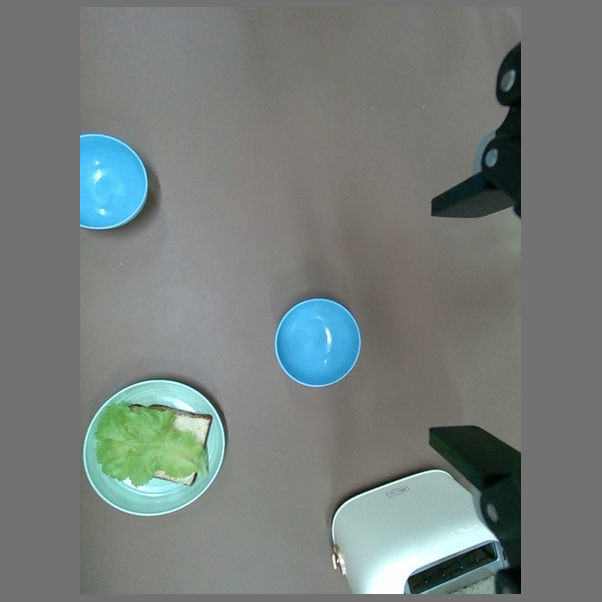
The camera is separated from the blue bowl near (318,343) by 59.1 cm.
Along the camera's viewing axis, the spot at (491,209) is 13.5 cm out.
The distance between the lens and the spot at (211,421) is 55.5 cm.
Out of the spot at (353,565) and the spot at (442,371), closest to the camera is the spot at (353,565).
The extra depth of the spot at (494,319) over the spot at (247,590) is 9.2 cm.
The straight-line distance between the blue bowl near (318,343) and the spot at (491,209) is 47.1 cm.
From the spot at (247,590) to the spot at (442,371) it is 48.8 cm.
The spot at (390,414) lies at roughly 62.1 cm from the camera.
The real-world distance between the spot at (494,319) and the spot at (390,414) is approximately 26.6 cm.
